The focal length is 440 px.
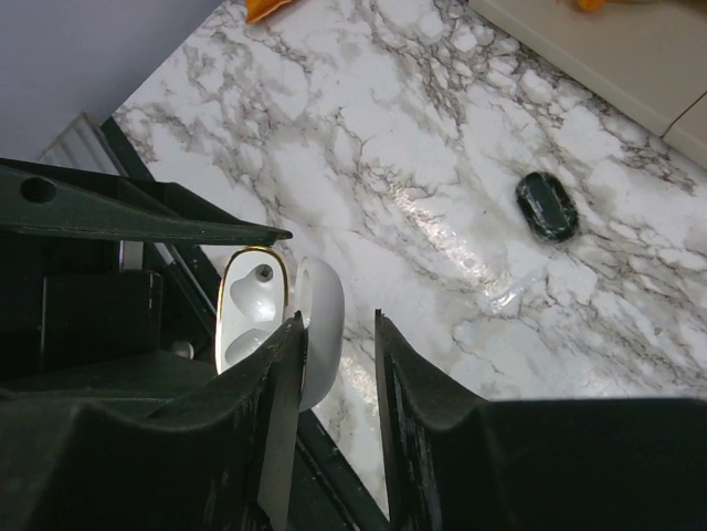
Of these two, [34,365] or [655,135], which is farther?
[655,135]

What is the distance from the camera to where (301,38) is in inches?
20.07

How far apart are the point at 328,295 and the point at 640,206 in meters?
0.333

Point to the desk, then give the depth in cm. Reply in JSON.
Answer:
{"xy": [442, 145], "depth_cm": 43.1}

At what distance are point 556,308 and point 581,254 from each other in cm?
5.1

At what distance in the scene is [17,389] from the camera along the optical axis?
148 mm

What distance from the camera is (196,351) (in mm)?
461

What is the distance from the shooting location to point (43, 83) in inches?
20.92

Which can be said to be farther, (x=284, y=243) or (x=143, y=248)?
(x=284, y=243)

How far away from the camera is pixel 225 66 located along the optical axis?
0.536 meters

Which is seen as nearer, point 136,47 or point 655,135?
point 655,135

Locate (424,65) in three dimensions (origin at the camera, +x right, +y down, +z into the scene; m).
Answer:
(0.072, -0.212, 0.454)

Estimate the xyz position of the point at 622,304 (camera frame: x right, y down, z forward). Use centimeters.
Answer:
(22.1, 3.1, 35.7)

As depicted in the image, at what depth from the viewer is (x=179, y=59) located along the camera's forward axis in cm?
56.3

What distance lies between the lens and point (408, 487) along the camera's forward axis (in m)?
0.059

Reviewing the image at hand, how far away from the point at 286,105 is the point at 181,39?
222mm

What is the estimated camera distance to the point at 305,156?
47.5cm

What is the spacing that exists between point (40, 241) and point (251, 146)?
362 mm
